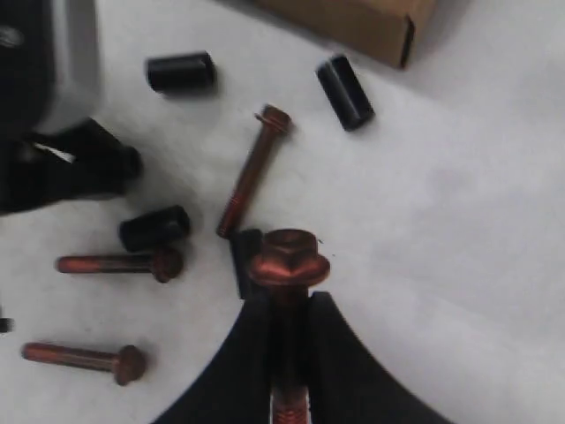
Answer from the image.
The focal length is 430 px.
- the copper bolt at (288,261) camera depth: 9.6 cm
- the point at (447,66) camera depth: 24.5 cm
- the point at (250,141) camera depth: 25.1 cm
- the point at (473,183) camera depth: 23.9 cm
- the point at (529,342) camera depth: 22.9 cm
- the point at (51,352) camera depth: 24.5 cm
